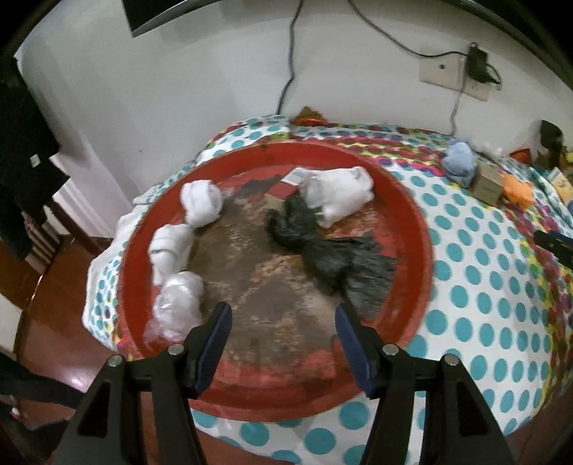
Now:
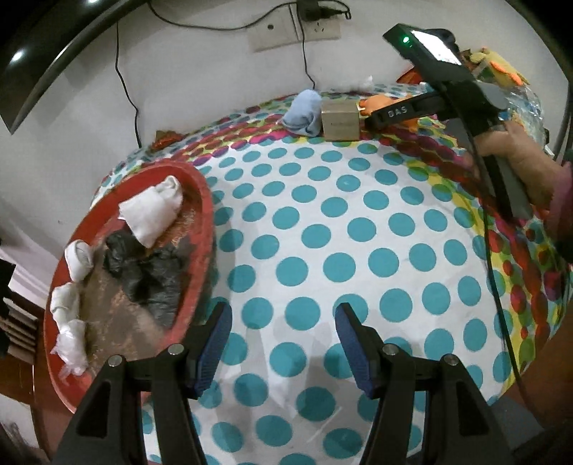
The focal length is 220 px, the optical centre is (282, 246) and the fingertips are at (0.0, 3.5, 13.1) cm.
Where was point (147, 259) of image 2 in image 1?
[338, 242]
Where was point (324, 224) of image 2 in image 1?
[477, 268]
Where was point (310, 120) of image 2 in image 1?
[468, 174]
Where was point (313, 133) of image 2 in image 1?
[465, 185]
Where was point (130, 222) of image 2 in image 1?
[323, 195]
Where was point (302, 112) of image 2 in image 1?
[466, 165]
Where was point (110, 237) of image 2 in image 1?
[292, 200]
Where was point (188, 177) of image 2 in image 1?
[384, 178]
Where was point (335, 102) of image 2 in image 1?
[485, 166]
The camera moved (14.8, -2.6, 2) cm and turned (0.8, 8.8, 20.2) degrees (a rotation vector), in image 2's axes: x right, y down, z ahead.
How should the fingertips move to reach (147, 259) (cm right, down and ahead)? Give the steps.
Match in image 1: (338, 242)
Lens distortion: too large to triangulate
Depth by eye ≈ 18.1 cm
Right of the camera ≈ -12.8 cm
Down from the camera ≈ 1.2 cm
From the fingertips = (right, down, depth) − fingertips = (-12.8, 1.2, 18.1) − (0.0, 3.5, 13.1) = (-12.8, -2.3, 5.0) cm
Is that point where the fingertips would close? no
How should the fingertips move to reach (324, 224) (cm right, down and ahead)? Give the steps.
Match in image 1: (477, 268)
Lens distortion: too large to triangulate
Depth by eye ≈ 18.3 cm
Right of the camera = (x − centre x) × depth ÷ focal length = (324 − 282) × 18.3 ÷ 220 = 3.5 cm
Down from the camera = (y − centre y) × depth ÷ focal length = (224 − 246) × 18.3 ÷ 220 = -1.8 cm
From the fingertips = (right, down, depth) − fingertips = (3.5, -1.8, 18.3) − (0.0, 3.5, 13.1) = (3.5, -5.3, 5.2) cm
Is that point where the fingertips would close? no
